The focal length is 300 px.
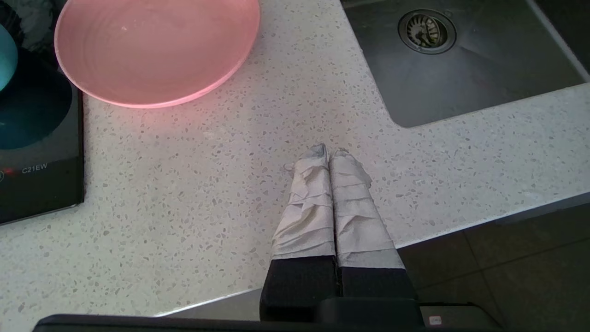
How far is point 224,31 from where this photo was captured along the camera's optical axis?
0.310 metres

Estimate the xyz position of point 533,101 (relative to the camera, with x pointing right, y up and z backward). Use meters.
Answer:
(0.232, 0.064, -0.286)

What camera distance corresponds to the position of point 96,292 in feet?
0.795

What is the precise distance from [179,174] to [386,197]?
0.189m

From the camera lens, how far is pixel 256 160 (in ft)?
0.909

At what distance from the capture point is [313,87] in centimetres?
29.8

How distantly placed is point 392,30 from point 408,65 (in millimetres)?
47

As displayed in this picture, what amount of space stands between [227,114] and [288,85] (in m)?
0.068

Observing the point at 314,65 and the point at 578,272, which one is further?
the point at 578,272

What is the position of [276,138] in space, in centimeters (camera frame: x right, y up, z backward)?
(-1.8, 2.8, -28.4)

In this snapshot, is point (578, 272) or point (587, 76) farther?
point (578, 272)

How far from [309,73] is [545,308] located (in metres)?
1.074

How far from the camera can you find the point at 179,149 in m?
0.282

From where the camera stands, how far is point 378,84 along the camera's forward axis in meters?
0.300

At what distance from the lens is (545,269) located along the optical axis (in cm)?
88.6

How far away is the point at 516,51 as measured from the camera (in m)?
0.309

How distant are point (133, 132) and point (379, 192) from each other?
0.790 feet

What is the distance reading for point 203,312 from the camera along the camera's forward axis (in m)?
0.239

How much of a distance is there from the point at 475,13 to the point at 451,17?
0.028 metres

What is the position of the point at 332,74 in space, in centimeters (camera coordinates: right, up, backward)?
(3.7, 9.4, -30.2)
